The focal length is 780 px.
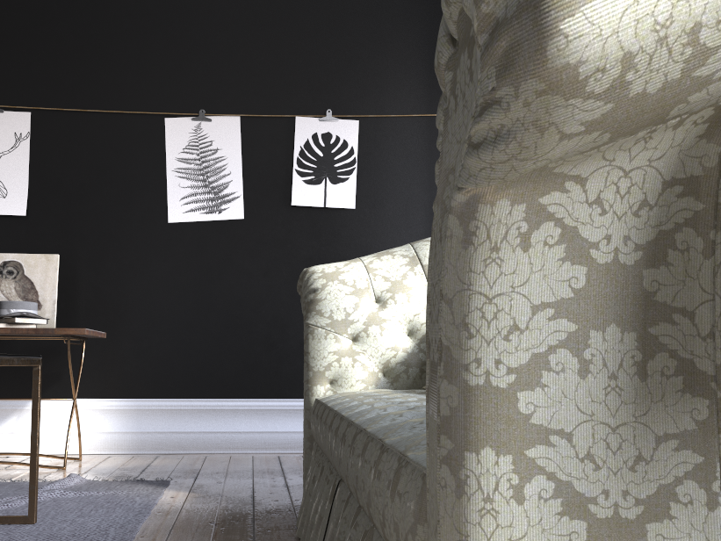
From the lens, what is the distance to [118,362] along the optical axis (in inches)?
182

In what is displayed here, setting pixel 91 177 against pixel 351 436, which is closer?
pixel 351 436

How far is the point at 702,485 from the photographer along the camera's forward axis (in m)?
0.74

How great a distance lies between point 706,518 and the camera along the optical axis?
74 cm

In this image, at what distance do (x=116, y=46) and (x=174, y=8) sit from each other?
44cm

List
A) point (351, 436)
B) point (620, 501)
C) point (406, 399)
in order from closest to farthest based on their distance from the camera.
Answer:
1. point (620, 501)
2. point (351, 436)
3. point (406, 399)

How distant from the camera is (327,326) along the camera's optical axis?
9.66 ft

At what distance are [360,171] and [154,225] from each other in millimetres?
1332

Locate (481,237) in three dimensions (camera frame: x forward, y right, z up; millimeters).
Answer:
(724, 111, 30)

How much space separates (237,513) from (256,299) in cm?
214

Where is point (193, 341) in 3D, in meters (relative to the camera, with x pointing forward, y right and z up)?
(4.70, -1.02, -0.43)

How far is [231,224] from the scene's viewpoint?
4816 millimetres

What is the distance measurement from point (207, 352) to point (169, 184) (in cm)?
106

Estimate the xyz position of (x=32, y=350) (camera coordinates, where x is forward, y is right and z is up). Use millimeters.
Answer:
(4562, -1959, -479)

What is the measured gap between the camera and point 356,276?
120 inches

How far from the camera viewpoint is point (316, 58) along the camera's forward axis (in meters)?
5.02

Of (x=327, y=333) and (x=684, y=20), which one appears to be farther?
(x=327, y=333)

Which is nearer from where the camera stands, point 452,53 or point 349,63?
point 452,53

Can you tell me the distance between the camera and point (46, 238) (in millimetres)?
4651

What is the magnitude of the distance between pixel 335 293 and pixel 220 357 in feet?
6.32

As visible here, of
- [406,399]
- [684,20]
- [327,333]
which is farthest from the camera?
[327,333]

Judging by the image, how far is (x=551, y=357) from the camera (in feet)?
2.42

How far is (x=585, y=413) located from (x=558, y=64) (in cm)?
33
